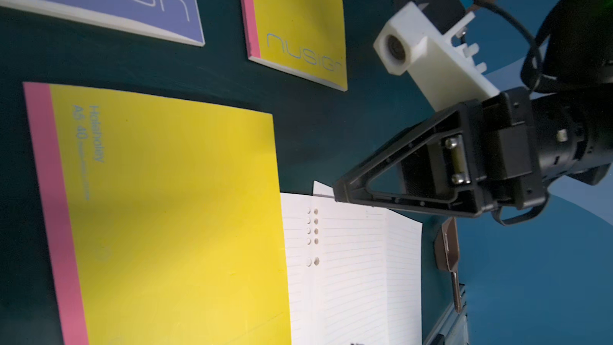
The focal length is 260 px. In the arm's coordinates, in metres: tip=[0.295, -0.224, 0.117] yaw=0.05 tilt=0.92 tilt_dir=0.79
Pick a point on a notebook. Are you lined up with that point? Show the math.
Notebook: pixel (169, 234)
Spot straight below the gripper: (181, 293)
Error right in the image ≈ -0.009 m
Error up in the image ≈ 0.036 m
Image right, in the arm's axes = (cos(yaw), sin(yaw)) = (cos(0.05), sin(0.05)) = (0.999, 0.050)
Image up, in the arm's axes = (-sin(yaw), cos(yaw)) = (-0.050, 0.999)
Move = error right × image right + error up × image up = -0.009 × (0.999, 0.050) + 0.036 × (-0.050, 0.999) = (-0.011, 0.036) m
New position = tip + move = (0.295, -0.224) + (-0.011, 0.036) = (0.284, -0.188) m
Length of the move = √((-0.011)² + 0.036²) = 0.038 m
Lined up (within 0.02 m)? 0.038 ≥ 0.02, so no
